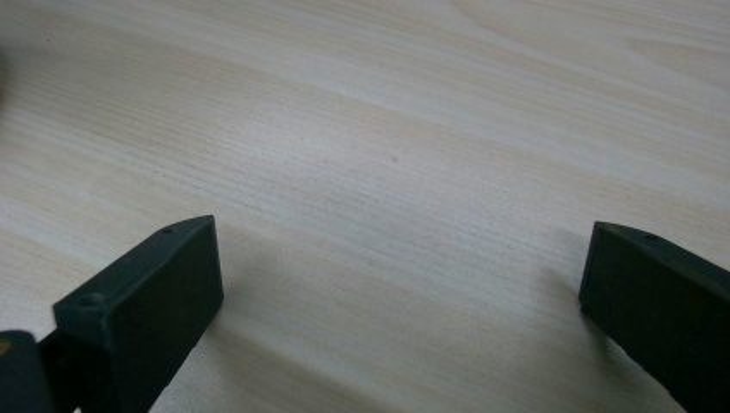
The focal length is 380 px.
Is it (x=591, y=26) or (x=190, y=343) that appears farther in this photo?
(x=591, y=26)

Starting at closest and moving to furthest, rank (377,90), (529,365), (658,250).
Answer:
(658,250) < (529,365) < (377,90)

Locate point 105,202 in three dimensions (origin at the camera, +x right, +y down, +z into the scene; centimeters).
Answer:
(-10.0, -0.2, 14.4)

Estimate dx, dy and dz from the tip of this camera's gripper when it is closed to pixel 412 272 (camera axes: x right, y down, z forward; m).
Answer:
(0.008, 0.017, 0.019)

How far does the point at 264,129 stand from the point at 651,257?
0.14 meters

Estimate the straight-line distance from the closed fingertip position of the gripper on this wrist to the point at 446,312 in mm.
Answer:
36

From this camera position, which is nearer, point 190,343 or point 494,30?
point 190,343

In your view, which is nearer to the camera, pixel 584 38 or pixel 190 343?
pixel 190 343

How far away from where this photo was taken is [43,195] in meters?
0.15

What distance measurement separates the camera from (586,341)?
0.12 metres

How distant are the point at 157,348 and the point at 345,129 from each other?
113 millimetres

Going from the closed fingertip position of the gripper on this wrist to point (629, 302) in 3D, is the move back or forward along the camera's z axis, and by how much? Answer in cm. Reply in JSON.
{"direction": "back", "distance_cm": 3.3}

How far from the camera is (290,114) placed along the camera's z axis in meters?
0.16

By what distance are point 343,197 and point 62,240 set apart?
0.10 m

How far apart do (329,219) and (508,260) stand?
66mm

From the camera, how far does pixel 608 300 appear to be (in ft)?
0.28

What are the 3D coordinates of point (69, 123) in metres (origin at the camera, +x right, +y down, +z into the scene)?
(-0.129, -0.036, 0.163)

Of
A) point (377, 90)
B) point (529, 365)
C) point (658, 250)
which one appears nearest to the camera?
point (658, 250)

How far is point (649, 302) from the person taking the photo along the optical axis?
0.242 feet

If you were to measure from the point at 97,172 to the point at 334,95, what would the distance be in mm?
103

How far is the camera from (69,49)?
0.18 metres

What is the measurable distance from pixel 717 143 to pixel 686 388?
0.14 metres

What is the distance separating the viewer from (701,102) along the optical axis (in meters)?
0.17

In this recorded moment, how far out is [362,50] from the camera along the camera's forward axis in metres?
0.18

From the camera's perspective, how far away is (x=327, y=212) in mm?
142

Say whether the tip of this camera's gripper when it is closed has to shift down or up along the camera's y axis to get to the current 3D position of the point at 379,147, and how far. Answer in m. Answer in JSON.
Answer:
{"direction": "up", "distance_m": 0.031}

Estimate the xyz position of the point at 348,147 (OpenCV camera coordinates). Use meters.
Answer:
(-0.007, -0.025, 0.156)
